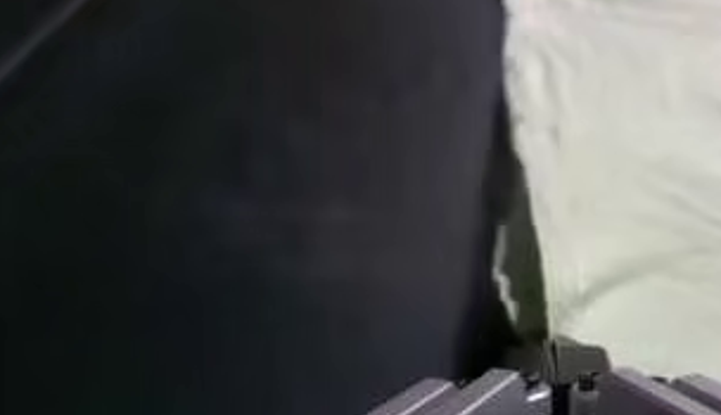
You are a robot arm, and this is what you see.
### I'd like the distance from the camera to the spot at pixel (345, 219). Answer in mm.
306 mm

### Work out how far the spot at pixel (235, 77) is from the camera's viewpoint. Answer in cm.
38.1 cm

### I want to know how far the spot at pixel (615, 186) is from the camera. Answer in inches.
12.5 in

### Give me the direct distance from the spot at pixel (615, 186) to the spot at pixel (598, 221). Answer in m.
0.027 m

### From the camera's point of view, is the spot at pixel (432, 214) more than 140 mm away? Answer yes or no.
yes

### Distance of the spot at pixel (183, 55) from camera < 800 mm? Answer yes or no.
yes

